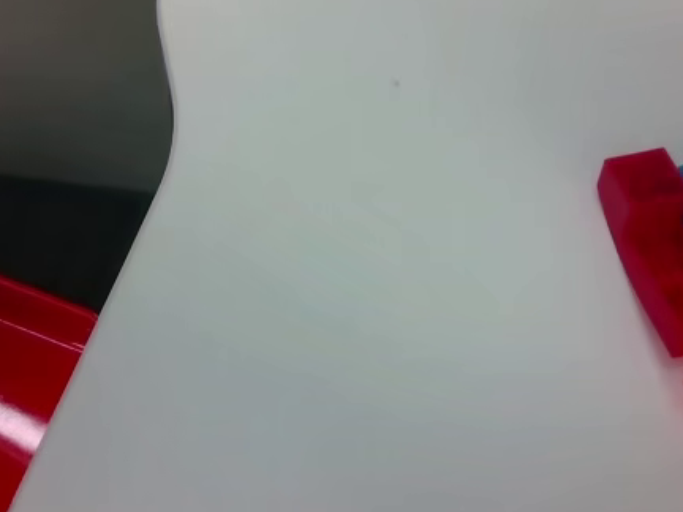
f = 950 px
Of the two, the point at (546, 454) and the point at (117, 198), the farther is the point at (117, 198).
